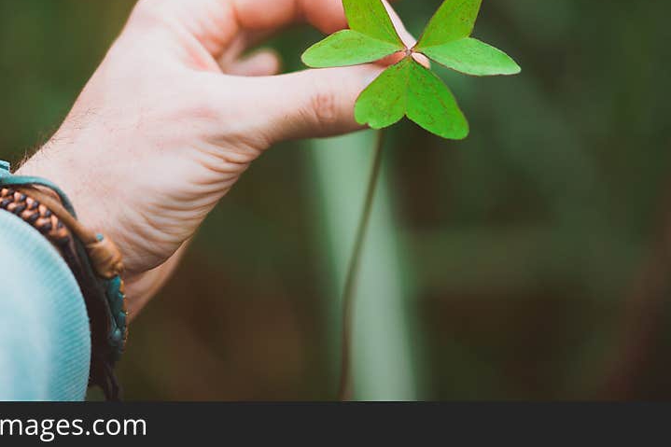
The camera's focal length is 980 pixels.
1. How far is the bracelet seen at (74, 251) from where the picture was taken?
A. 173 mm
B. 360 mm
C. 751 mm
B. 360 mm
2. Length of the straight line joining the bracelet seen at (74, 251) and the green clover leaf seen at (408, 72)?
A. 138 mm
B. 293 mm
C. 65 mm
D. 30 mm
A. 138 mm
